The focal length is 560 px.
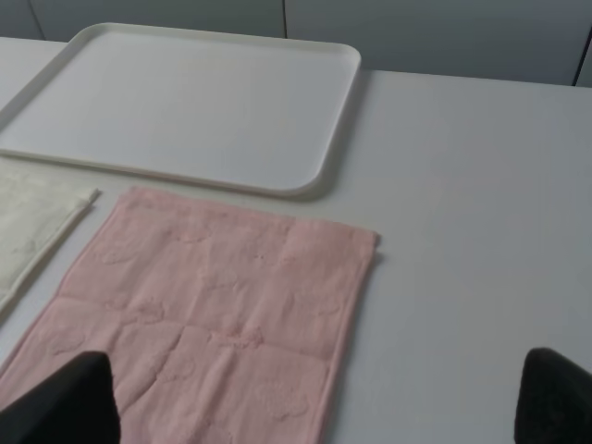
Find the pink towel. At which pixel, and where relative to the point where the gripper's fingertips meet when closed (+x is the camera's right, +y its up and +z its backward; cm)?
[208, 324], offset (-7.0, -4.5, -30.3)

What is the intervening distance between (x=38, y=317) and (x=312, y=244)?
0.220 m

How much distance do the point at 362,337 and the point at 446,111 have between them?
11.09 inches

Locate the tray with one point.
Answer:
(186,103)

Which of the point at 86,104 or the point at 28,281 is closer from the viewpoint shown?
the point at 28,281

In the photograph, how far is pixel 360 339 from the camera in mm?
411

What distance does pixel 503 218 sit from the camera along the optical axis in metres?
0.481

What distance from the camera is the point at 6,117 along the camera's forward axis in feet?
2.055

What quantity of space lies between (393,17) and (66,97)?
0.403 meters

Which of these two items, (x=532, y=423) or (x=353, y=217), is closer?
(x=532, y=423)

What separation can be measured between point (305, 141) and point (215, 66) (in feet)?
0.596

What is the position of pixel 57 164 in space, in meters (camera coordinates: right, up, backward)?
(-0.240, 0.060, -0.567)

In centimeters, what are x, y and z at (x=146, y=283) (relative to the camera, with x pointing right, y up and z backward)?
(-12.1, -4.7, -45.2)

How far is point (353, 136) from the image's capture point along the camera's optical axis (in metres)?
0.564

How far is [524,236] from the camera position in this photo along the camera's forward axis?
0.468m

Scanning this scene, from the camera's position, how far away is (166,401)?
38.3 cm

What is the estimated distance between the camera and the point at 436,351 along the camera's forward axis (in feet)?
1.319

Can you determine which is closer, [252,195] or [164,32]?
[252,195]

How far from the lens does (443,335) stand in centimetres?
41.1
